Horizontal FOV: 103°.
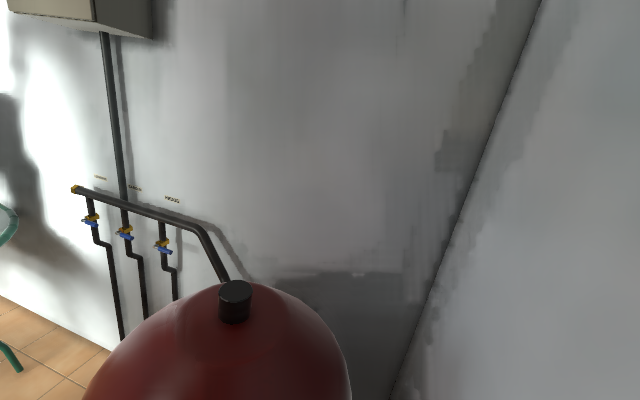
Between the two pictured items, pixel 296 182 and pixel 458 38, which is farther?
pixel 296 182

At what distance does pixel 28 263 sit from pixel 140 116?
4.050 feet

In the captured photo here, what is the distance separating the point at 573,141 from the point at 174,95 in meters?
0.914

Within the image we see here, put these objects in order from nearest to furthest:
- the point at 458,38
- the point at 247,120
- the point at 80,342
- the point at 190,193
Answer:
the point at 458,38, the point at 247,120, the point at 190,193, the point at 80,342

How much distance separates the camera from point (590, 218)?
24.3 cm

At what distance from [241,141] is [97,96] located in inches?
22.26

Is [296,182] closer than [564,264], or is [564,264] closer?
[564,264]

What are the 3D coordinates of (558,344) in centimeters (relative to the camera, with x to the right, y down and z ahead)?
(22.5, 13.6, 24.2)

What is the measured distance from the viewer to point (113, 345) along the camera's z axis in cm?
134.0

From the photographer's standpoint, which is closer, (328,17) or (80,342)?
(328,17)

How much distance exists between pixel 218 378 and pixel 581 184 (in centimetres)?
52.6

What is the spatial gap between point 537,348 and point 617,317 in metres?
0.097

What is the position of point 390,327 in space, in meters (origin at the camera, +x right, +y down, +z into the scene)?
(0.218, 0.394, 0.794)

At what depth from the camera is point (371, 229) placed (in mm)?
717

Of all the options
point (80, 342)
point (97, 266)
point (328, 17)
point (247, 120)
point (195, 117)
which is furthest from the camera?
point (80, 342)

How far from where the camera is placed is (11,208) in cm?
124.3

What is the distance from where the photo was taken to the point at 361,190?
0.693 metres

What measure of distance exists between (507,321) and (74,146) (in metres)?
1.392

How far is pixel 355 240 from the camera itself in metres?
0.742

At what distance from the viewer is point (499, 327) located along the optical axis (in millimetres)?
344

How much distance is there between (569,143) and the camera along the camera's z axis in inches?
11.82

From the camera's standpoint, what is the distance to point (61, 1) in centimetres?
61.0

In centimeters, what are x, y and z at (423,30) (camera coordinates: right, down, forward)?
(22.1, -36.1, 54.7)
